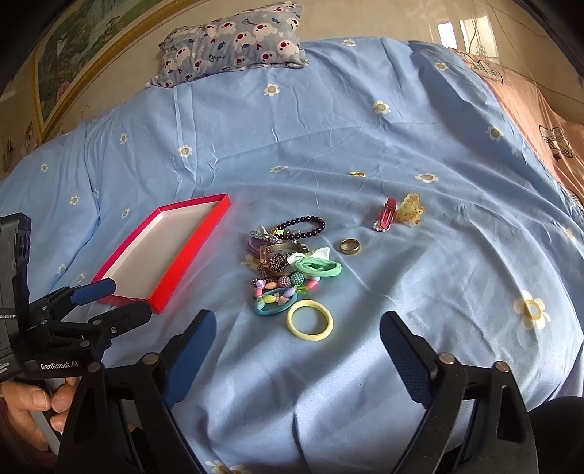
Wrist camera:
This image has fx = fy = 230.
the spot at pixel (312,271) distance from viewpoint	21.6 cm
distance between the spot at pixel (370,306) and the spot at pixel (288,355)	7.8 cm
extra camera distance the spot at pixel (260,155) compared to the spot at pixel (288,355)	41.8 cm
